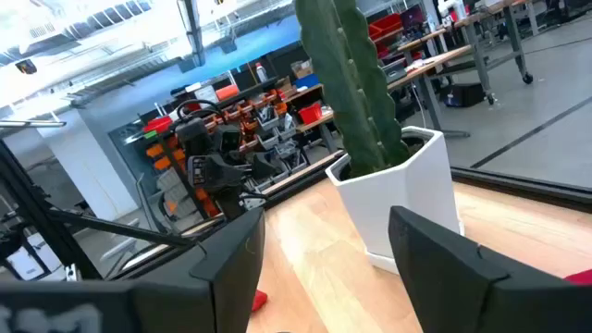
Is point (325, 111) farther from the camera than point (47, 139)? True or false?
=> false
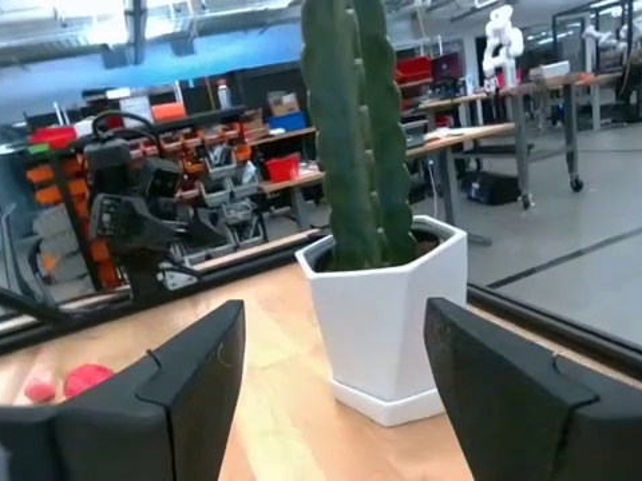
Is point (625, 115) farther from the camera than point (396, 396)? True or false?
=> true
